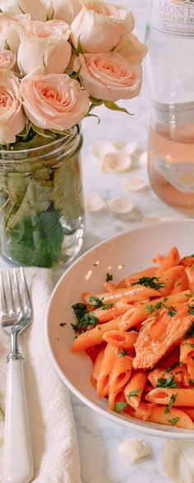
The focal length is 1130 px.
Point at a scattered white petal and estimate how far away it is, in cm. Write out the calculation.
Position in the image: (134, 449)
Edge pixels: (119, 452), (150, 447)
Size in pixels = √((150 - 119)² + (452 - 447)²) = 31 px
Real size ≈ 2.3 cm
Distance from the camera = focal length · real size / size in pixels = 1130 · 2.3 / 31 = 83.8 cm
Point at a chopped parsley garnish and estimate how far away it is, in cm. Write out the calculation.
Position in the image: (150, 283)
Edge pixels: (133, 282), (164, 284)
Size in pixels = √((164 - 133)² + (284 - 282)²) = 31 px
Real size ≈ 2.6 cm
Distance from the camera = focal length · real size / size in pixels = 1130 · 2.6 / 31 = 94.8 cm
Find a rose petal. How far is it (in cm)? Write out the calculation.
Position in the image: (116, 161)
Edge pixels: (100, 163), (131, 161)
Size in pixels = √((131 - 100)² + (163 - 161)²) = 31 px
Real size ≈ 3.1 cm
Distance from the camera = focal length · real size / size in pixels = 1130 · 3.1 / 31 = 113.0 cm
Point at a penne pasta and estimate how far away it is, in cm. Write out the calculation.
Position in the image: (123, 293)
Edge pixels: (83, 298), (158, 292)
Size in pixels = √((158 - 83)² + (298 - 292)²) = 75 px
Real size ≈ 6.1 cm
Distance from the camera = focal length · real size / size in pixels = 1130 · 6.1 / 75 = 91.9 cm
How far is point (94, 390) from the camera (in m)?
0.87
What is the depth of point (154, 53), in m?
1.09
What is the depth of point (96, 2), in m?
0.91
